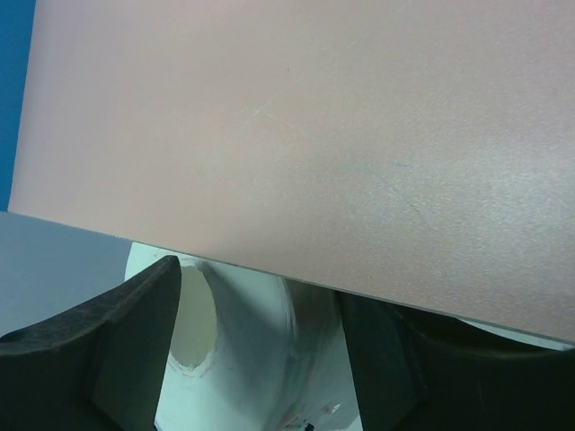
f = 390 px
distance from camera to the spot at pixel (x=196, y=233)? 12.9 centimeters
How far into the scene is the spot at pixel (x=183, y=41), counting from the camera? 14.7 centimeters
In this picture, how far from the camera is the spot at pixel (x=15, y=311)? 52.7 centimeters
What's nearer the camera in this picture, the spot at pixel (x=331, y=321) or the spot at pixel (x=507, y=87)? The spot at pixel (x=507, y=87)
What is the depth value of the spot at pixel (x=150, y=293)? 10.6 centimeters
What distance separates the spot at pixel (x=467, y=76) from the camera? 7.7 centimeters
